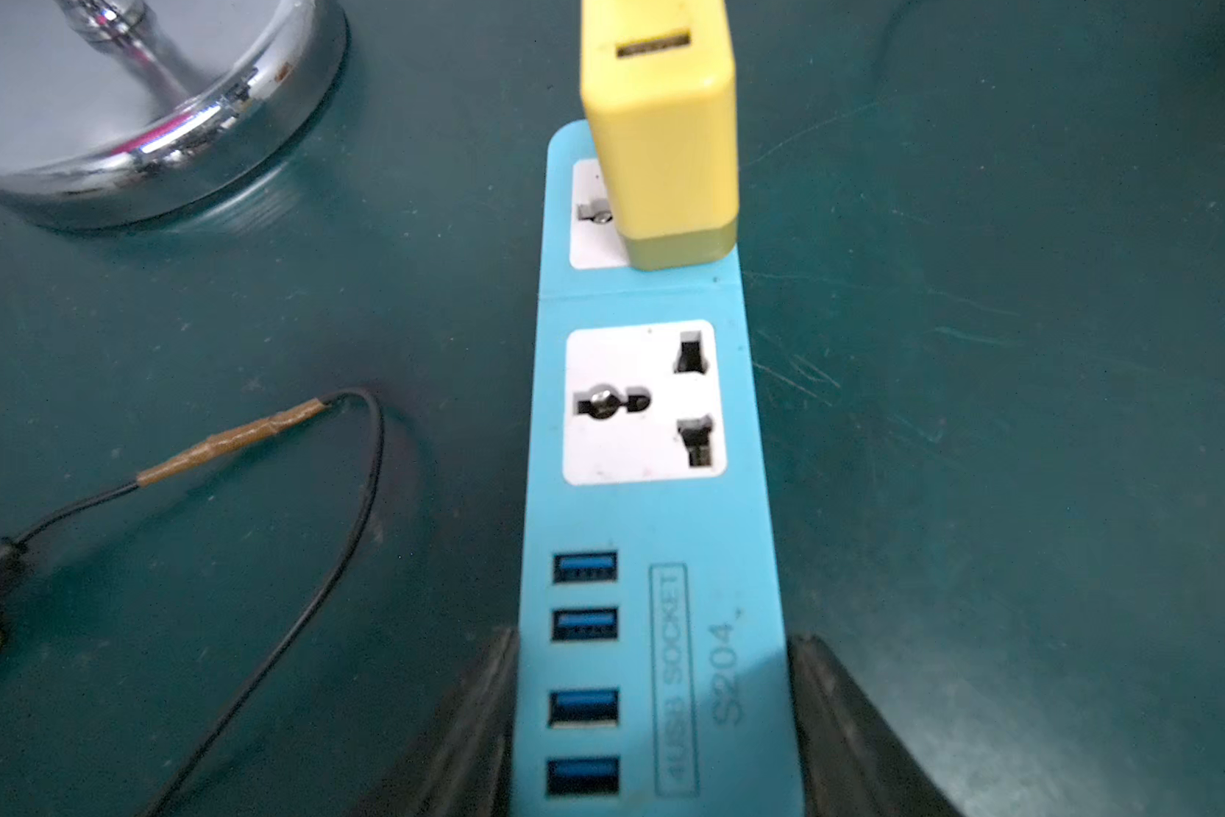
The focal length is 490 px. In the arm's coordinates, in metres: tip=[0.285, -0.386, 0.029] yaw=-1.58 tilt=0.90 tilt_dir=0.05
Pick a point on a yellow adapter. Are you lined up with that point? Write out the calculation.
Yellow adapter: at (658, 153)
Where the gripper would land if lowered vertically: (658, 665)
Error right in the image ~ 0.003 m
Error up in the image ~ 0.074 m
Image right, in the arm's axes = (cos(yaw), sin(yaw)) = (cos(-1.58), sin(-1.58)) = (-0.009, -1.000)
Image up, in the arm's axes = (-sin(yaw), cos(yaw)) = (1.000, -0.009)
Move = error right * image right + error up * image up = 0.003 * (-0.009, -1.000) + 0.074 * (1.000, -0.009) = (0.074, -0.004) m
Target = tip + move = (0.285, -0.386) + (0.074, -0.004) = (0.359, -0.390) m
Distance to move = sqrt(0.074**2 + (-0.004)**2) = 0.074 m
Lined up (within 0.02 m)? 0.074 >= 0.02, so no
